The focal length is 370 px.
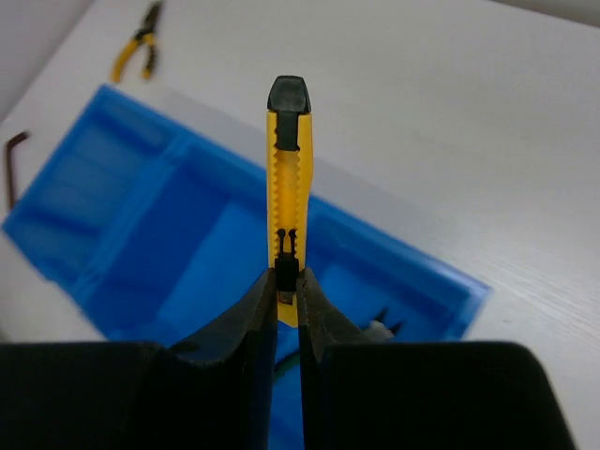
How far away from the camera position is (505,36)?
1.363ft

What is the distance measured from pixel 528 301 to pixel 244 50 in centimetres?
47.1

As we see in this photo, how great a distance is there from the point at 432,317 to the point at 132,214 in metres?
0.306

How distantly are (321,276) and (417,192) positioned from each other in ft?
0.447

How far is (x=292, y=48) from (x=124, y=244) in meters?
0.337

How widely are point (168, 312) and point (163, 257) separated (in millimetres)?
76

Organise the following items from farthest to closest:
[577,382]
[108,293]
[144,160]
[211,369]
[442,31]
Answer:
[144,160] > [442,31] > [108,293] > [577,382] > [211,369]

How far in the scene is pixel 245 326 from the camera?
8.7 centimetres

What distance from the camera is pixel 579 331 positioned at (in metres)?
0.319

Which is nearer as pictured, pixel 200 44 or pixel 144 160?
pixel 144 160

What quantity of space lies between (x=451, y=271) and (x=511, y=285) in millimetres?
124

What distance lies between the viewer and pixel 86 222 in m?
0.485

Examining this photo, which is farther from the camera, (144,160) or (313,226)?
(144,160)

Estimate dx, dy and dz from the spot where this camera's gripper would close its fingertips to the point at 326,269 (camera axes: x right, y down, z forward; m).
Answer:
(0.032, 0.025, 0.248)

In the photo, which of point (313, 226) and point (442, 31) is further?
point (442, 31)

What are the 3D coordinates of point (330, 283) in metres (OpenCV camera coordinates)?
(0.030, 0.059, 0.393)

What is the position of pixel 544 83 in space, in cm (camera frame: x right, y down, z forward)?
(25.7, -15.2, 38.8)

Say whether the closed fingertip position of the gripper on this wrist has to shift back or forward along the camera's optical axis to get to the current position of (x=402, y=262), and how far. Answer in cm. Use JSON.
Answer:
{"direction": "forward", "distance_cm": 13.3}

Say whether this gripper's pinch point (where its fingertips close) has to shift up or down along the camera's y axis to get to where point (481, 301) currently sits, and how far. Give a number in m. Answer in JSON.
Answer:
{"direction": "down", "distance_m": 0.031}

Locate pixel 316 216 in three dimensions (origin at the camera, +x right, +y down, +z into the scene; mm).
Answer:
(12, -9, 303)

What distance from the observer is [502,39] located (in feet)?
1.362

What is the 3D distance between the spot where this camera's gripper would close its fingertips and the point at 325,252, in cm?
24.6

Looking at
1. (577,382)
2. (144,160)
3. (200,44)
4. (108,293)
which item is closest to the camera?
(577,382)

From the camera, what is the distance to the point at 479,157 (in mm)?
386

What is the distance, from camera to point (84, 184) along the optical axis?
0.457 metres

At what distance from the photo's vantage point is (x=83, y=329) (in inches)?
18.64

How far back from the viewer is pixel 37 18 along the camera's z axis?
2.037 ft
